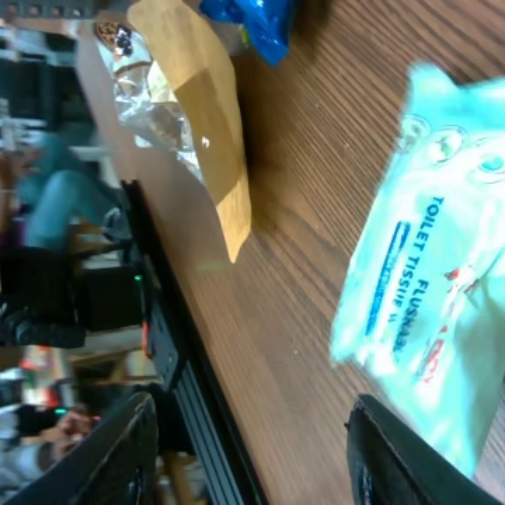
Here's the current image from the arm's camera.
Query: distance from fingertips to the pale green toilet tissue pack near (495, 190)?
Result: 10.0 cm
